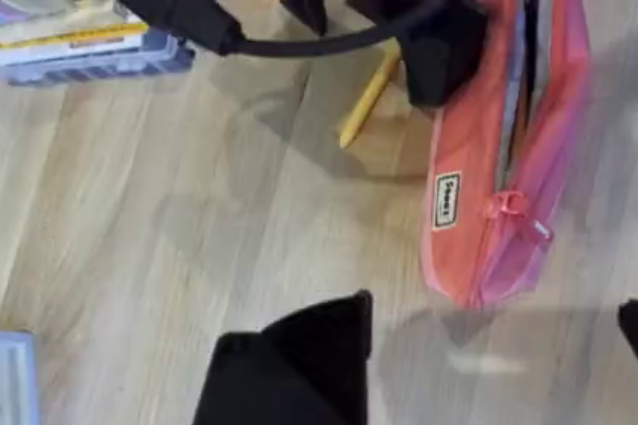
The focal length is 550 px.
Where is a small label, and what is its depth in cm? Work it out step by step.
Location: (448, 180)
Endpoints: (443, 228), (448, 174)
Size in the image = √((448 − 443)² + (228 − 174)²) = 54 px
Physical size ≈ 3.3 cm
Distance from the camera = focal length × physical size / size in the image = 550 × 3.3 / 54 = 33.6 cm
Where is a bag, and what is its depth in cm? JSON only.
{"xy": [499, 161], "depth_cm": 30.7}
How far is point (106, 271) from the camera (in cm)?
45.9
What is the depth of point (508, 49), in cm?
31.9
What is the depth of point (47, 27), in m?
0.460
